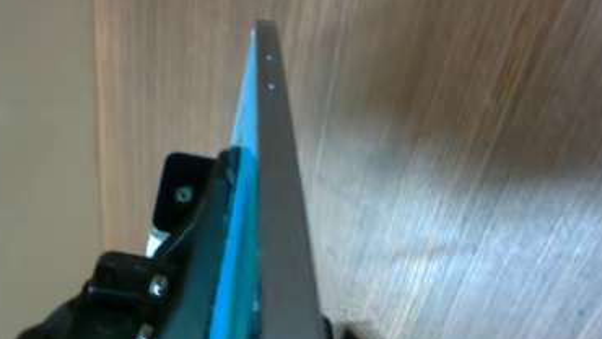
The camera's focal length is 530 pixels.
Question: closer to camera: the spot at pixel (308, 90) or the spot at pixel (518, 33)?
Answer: The spot at pixel (518, 33), I think.

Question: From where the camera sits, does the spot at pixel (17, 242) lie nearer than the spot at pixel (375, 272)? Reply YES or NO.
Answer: NO

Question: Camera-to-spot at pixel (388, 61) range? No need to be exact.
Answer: I'd say 33 cm.

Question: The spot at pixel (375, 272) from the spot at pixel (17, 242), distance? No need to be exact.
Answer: 40 cm

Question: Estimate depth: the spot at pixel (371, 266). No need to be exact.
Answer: The camera is 40 cm from the spot at pixel (371, 266).

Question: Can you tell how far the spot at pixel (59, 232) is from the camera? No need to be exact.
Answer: Around 59 cm.

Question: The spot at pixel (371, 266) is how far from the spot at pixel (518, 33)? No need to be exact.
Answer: The distance is about 19 cm.

